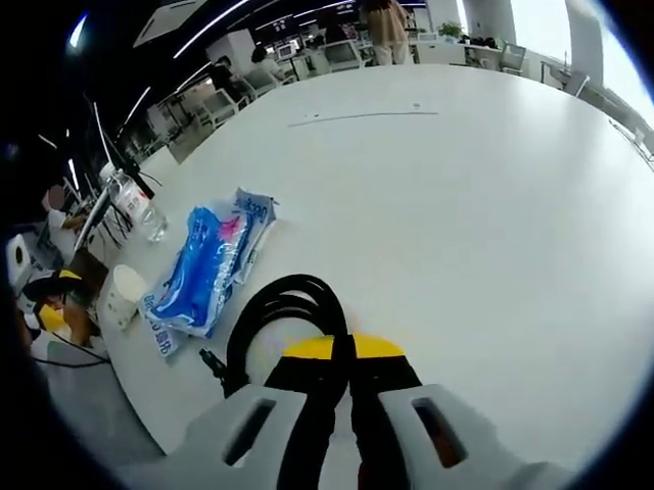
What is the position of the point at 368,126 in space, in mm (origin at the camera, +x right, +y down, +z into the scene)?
(49, -176, 304)

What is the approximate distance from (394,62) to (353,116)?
2.470 m

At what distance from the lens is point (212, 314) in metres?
0.144

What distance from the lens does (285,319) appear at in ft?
0.496

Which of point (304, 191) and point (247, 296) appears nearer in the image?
point (247, 296)

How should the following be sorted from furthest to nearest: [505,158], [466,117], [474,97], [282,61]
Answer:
1. [282,61]
2. [474,97]
3. [466,117]
4. [505,158]

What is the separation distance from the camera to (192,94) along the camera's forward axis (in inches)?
131.88

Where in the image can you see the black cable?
(276, 311)

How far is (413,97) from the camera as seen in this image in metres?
0.354

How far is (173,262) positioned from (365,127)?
34.8cm

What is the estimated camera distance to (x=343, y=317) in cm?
13.3

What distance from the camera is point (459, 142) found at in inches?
8.92

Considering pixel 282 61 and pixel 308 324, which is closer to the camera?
pixel 308 324

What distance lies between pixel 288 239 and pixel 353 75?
0.748 m

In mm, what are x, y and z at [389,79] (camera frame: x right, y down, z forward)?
(152, -461, 488)

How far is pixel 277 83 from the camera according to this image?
7.230 feet

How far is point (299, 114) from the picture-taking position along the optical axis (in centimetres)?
43.0

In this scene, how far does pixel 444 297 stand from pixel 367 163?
17.2cm
